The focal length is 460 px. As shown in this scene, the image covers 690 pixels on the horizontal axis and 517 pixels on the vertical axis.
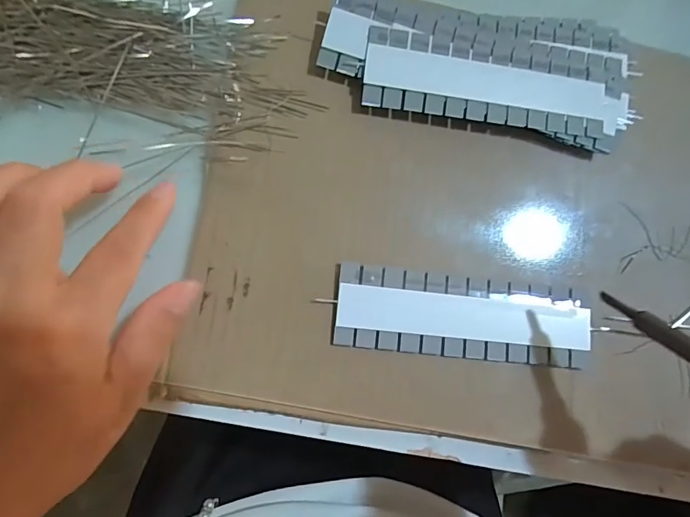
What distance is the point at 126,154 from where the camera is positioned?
0.714 ft

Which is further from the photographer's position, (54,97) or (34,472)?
(54,97)

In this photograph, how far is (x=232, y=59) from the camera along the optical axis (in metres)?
0.23

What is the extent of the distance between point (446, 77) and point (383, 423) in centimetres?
17.4

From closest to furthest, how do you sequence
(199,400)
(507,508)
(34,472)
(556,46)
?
(34,472), (199,400), (556,46), (507,508)

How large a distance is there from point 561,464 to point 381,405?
9.8 centimetres

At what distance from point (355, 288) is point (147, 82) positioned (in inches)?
5.61

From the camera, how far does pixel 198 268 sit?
0.21 metres

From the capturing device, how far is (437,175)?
248mm

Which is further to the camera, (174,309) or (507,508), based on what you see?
(507,508)

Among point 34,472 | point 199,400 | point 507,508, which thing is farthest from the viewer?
point 507,508

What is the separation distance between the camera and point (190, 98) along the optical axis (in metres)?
0.23

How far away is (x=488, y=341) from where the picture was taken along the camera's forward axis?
22.2cm

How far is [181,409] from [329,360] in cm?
7.3

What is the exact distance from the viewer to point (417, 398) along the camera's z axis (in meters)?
0.22

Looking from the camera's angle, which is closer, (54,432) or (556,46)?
(54,432)

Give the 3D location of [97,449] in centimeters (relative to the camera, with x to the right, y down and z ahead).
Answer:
(-9.8, 7.5, 17.9)

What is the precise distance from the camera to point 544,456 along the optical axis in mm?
228

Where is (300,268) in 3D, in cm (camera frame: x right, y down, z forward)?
(-2.1, 0.5, 22.0)

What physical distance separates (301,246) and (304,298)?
0.03 meters

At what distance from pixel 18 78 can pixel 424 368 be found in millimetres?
238

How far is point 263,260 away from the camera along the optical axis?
0.22 metres

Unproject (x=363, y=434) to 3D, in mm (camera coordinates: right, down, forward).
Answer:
(9, 85, 221)
